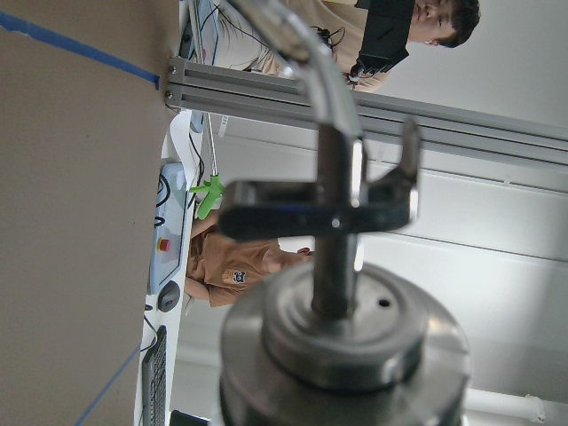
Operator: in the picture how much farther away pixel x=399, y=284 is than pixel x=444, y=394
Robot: 3.8 cm.
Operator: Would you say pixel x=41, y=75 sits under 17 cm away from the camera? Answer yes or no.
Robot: No.
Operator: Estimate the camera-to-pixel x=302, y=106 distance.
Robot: 54.9 cm.
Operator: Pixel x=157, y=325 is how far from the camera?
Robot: 111.7 cm.
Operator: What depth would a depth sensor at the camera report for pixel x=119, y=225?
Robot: 48.9 cm.
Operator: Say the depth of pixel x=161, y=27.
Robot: 51.0 cm.
